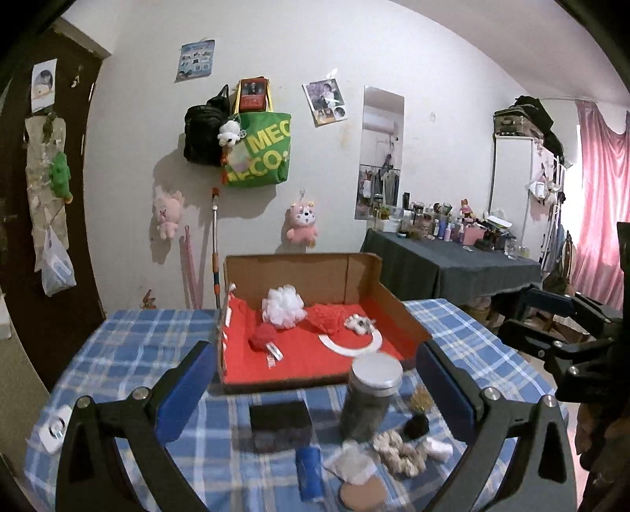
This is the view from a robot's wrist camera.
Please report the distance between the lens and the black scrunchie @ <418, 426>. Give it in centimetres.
Its depth is about 25.0 cm.
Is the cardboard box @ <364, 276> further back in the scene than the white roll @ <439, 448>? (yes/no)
Yes.
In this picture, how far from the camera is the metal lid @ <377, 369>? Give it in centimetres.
It's roughly 23.6 cm from the lens.
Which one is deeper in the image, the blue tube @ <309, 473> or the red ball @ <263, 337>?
The red ball lies farther out.
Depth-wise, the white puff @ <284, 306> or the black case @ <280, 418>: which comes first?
Looks like the black case.
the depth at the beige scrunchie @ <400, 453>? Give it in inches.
Around 9.0 in.
